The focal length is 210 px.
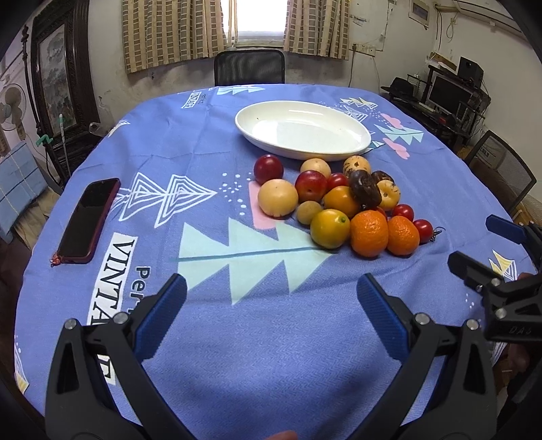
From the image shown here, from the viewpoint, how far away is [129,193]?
0.250 meters

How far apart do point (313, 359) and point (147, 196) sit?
269mm

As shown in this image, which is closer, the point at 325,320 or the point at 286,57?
the point at 325,320

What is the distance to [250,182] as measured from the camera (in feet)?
0.913

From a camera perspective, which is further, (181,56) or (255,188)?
(181,56)

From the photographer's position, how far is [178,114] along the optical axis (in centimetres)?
45.2

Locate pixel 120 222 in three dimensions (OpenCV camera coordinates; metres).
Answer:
(-0.191, 0.010, 0.213)

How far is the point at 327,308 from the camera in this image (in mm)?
161

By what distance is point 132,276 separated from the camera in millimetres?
171

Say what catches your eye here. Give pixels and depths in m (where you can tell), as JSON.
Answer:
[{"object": "white oval plate", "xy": [362, 135], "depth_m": 0.356}, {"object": "round counter", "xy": [210, 142], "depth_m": 0.350}, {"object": "dark phone", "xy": [90, 220]}]

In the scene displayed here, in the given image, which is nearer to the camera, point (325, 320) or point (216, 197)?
point (325, 320)

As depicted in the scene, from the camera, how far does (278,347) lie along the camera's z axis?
14.0 centimetres

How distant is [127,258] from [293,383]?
0.658ft

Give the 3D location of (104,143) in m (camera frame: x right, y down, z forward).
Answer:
(-0.400, -0.173, 0.359)

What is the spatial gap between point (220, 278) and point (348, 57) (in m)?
1.595

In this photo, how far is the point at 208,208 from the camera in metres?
0.242

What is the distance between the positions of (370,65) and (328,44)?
0.485 m

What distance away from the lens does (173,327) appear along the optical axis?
14.5 cm
